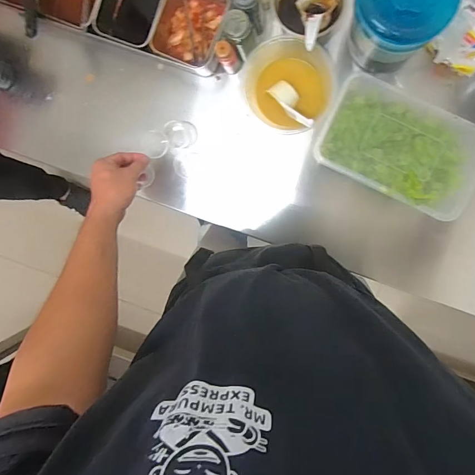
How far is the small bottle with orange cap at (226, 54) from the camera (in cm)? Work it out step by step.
Endpoints: (220, 40), (235, 74)
True size ≈ 6.3 cm
Apparent size = √((235 − 220)² + (74 − 40)²) = 37 px
Focal length ≈ 350 px
Distance from the camera = focal length × true size / apparent size = 350 × 6.3 / 37 = 59.6 cm
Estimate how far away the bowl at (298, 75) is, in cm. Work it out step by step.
Endpoints: (287, 36), (287, 134)
True size ≈ 16.3 cm
Apparent size = 134 − 36 = 98 px
Distance from the camera = focal length × true size / apparent size = 350 × 16.3 / 98 = 58.2 cm
